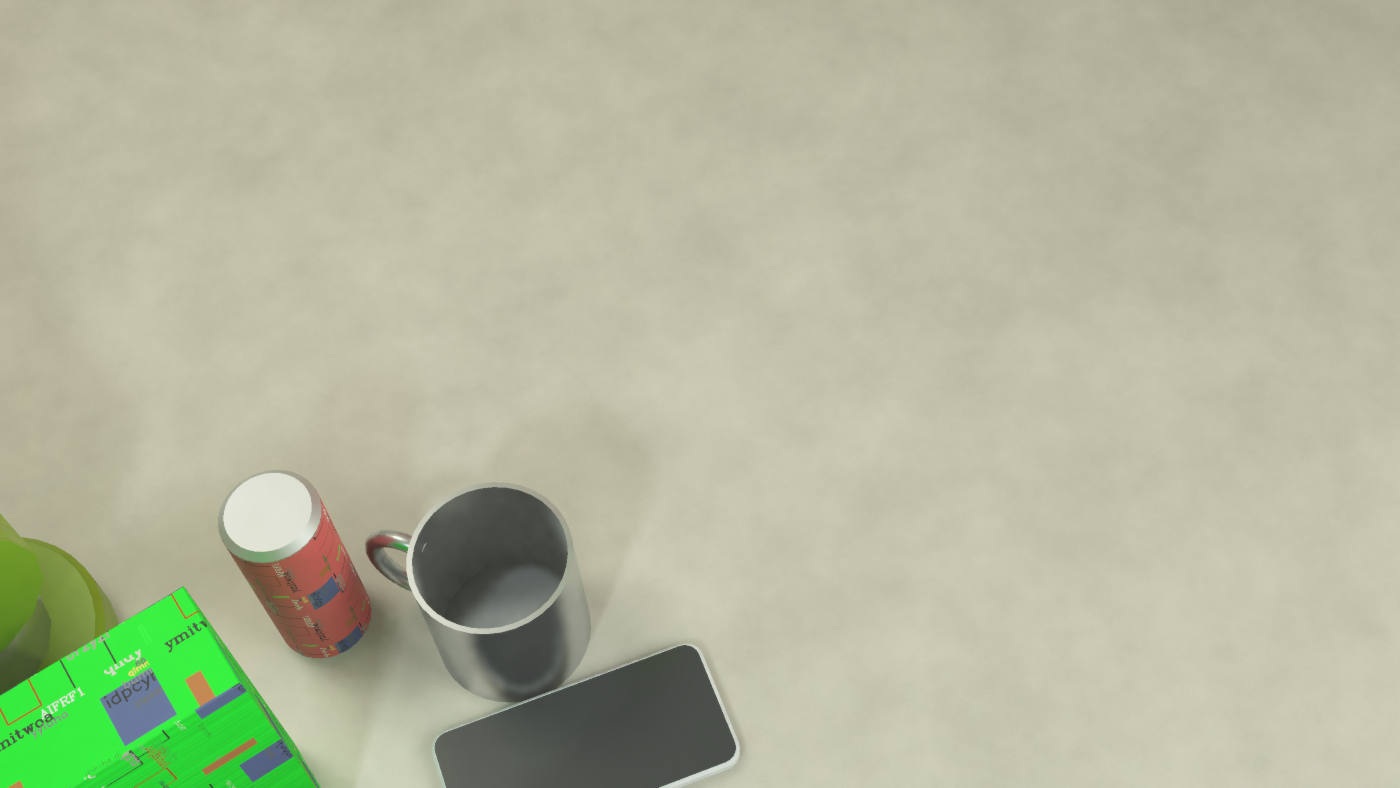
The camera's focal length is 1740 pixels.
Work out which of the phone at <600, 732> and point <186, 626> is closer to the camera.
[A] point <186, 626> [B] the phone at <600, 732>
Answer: A
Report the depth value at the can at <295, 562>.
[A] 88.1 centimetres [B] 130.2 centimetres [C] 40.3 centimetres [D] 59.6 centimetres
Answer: A
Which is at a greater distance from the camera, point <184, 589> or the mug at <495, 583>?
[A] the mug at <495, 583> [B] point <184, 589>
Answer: A
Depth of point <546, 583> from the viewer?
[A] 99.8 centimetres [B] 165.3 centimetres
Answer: A
